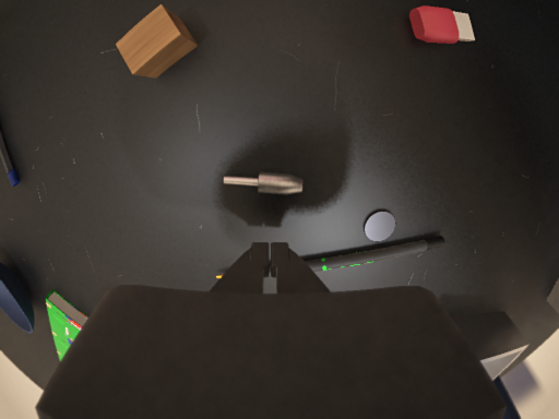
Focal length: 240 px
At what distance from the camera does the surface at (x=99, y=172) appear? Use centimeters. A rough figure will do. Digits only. 12
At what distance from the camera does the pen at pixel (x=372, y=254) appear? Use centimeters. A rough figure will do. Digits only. 13
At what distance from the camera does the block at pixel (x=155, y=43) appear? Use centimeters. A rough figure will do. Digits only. 8
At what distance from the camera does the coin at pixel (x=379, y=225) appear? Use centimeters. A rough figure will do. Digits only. 13
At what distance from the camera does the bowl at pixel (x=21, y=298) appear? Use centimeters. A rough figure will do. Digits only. 15
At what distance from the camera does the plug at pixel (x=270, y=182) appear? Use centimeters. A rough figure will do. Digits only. 11
